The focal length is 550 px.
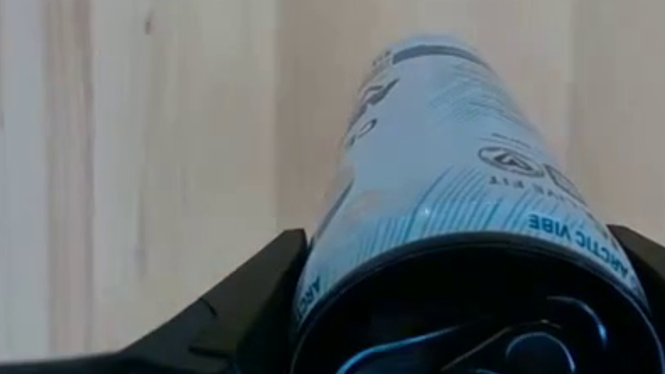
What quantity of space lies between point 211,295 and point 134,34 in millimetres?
235

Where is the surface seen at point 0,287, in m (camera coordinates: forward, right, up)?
(0.306, -0.170, -0.052)

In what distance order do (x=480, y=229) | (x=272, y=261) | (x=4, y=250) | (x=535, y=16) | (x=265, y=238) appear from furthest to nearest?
(x=4, y=250) > (x=265, y=238) > (x=535, y=16) > (x=272, y=261) > (x=480, y=229)

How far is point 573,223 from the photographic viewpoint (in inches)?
2.92

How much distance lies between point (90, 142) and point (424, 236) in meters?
0.258

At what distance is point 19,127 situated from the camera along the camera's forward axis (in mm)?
296

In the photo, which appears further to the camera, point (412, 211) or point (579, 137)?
point (579, 137)

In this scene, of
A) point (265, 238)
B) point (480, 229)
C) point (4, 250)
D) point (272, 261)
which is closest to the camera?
point (480, 229)

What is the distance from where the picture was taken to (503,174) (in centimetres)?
8.3

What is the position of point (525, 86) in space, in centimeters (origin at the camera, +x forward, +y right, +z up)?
(25.3, 9.3, 4.8)

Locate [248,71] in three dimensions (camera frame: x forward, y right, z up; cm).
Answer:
(27.4, -4.0, 5.7)

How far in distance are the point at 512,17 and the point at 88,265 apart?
24.6 centimetres

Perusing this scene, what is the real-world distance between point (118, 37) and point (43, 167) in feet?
0.253

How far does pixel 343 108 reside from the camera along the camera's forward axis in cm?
26.8

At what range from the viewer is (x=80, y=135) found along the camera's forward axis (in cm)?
29.1

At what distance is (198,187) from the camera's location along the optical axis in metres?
0.284

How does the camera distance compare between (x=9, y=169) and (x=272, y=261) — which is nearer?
(x=272, y=261)

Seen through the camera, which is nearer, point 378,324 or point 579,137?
point 378,324

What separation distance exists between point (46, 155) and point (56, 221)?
3.4 centimetres

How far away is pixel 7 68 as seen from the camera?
0.966ft

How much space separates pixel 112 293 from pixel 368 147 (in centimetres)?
22.9

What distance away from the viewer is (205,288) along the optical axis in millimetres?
289

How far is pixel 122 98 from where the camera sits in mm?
286
